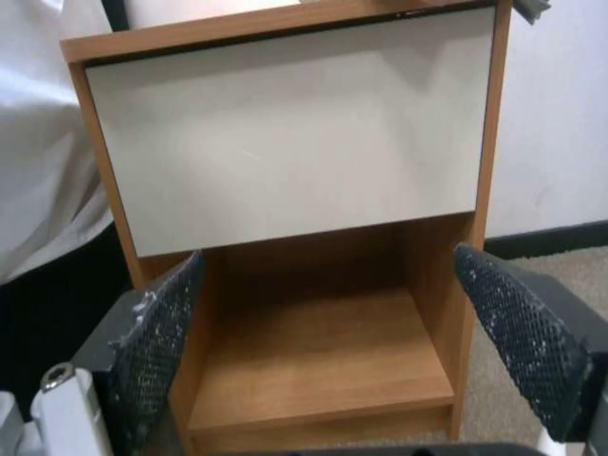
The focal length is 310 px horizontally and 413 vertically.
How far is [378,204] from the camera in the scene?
32.5 centimetres

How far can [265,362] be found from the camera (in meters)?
0.51

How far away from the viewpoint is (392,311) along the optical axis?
1.843ft

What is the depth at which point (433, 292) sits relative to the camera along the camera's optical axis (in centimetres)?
47.6

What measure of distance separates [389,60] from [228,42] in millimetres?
144

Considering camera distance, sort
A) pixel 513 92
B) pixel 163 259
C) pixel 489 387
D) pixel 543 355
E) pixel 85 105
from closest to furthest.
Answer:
pixel 543 355 → pixel 85 105 → pixel 163 259 → pixel 489 387 → pixel 513 92

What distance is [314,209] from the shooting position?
325 mm

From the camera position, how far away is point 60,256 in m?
0.31

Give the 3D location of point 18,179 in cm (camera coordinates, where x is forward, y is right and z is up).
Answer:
(28.5, -26.6, 3.8)

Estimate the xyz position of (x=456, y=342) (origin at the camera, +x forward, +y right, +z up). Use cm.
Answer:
(41.3, 20.7, -11.1)

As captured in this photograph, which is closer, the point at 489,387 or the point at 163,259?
the point at 163,259

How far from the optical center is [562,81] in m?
0.61

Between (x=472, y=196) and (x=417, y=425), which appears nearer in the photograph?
(x=472, y=196)

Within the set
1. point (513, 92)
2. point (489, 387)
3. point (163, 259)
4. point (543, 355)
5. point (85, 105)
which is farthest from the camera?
point (513, 92)

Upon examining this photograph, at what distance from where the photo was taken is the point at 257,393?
1.546 ft

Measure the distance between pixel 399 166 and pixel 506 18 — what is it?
130 millimetres

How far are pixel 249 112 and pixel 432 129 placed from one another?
17.8cm

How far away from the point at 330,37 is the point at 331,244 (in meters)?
0.43

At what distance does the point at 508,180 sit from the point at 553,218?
0.15 meters

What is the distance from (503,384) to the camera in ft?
1.59

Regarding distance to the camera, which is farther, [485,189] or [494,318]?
[485,189]

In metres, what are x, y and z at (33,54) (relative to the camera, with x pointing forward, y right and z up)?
(0.318, -0.282, 0.141)

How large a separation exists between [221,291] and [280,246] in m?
0.14
